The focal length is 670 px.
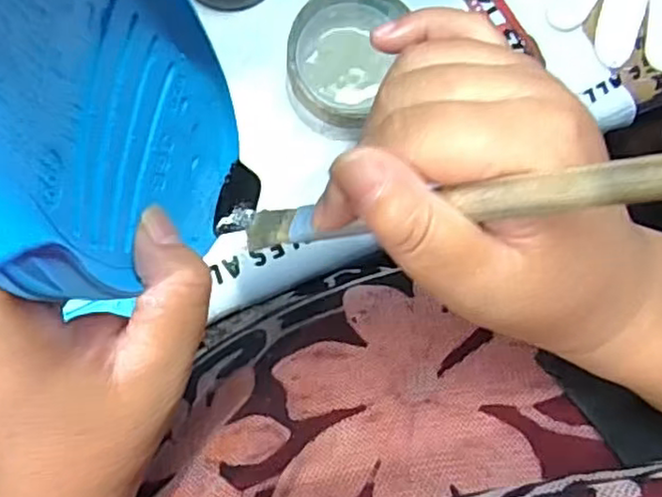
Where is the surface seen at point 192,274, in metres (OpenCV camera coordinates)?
(-0.043, 0.008, 0.210)

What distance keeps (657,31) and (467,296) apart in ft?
1.224

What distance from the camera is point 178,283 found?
208 mm

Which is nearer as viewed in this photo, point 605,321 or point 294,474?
point 605,321

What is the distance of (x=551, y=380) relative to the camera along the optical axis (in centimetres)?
25.9

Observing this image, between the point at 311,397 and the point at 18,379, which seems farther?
the point at 311,397

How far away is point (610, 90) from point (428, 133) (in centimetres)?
33.1

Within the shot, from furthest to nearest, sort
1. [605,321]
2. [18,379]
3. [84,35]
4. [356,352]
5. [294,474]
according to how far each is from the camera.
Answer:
1. [356,352]
2. [294,474]
3. [605,321]
4. [18,379]
5. [84,35]

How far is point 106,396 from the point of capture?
206 mm

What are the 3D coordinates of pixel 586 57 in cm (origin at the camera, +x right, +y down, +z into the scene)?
(17.7, -13.3, 46.0)

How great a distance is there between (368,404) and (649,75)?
34.5 centimetres

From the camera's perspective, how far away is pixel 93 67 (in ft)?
0.560

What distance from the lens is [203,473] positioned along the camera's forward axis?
0.886 ft

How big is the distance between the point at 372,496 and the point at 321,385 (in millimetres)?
51

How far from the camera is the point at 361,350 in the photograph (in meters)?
0.285

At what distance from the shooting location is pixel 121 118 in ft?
0.635

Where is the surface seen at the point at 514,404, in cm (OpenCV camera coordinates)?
(6.8, 5.8, 25.4)

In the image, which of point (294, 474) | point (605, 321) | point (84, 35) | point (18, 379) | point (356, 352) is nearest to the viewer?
point (84, 35)

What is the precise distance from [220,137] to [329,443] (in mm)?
122

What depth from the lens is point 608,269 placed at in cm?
20.2

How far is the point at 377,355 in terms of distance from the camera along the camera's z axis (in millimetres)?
281

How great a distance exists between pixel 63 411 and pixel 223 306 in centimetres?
23.6

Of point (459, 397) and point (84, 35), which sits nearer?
point (84, 35)
